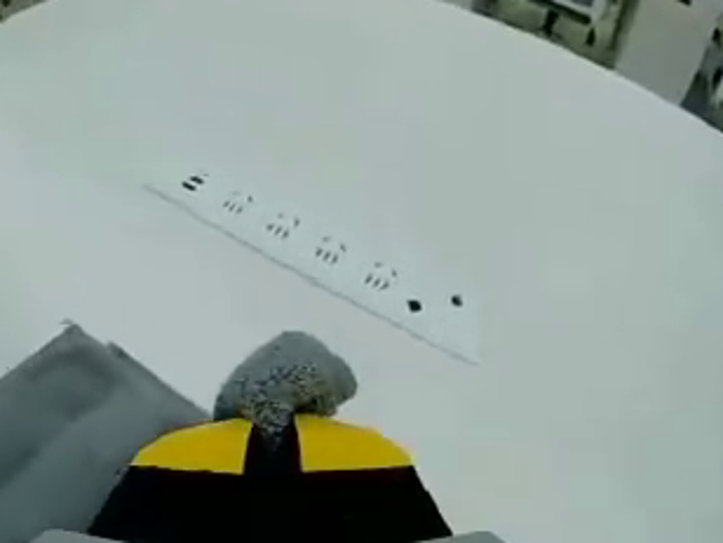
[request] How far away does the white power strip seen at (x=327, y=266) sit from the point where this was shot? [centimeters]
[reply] 36.3 cm.
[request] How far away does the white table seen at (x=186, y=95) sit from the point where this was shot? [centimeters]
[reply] 46.4 cm.
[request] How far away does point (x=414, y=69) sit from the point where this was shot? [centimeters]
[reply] 57.0 cm.
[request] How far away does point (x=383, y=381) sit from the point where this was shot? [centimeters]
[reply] 31.6 cm.
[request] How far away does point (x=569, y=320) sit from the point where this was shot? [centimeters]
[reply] 37.4 cm.
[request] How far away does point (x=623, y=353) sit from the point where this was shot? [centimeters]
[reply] 36.3 cm.
